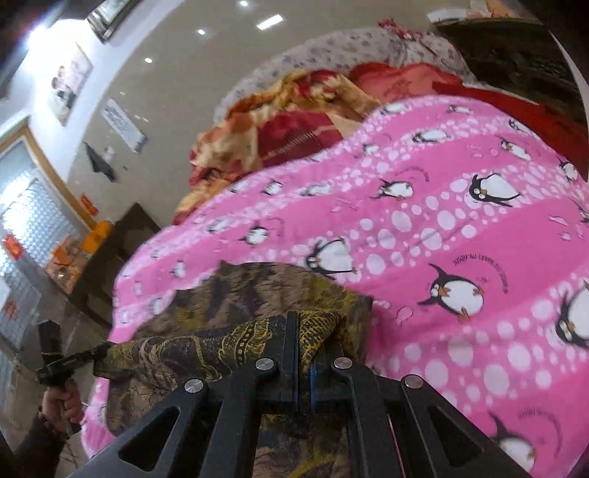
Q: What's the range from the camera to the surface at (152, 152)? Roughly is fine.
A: roughly 124cm
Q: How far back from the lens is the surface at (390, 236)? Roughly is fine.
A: roughly 21cm
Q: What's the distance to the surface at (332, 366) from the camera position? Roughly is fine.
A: roughly 8cm
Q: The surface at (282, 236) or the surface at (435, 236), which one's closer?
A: the surface at (435, 236)
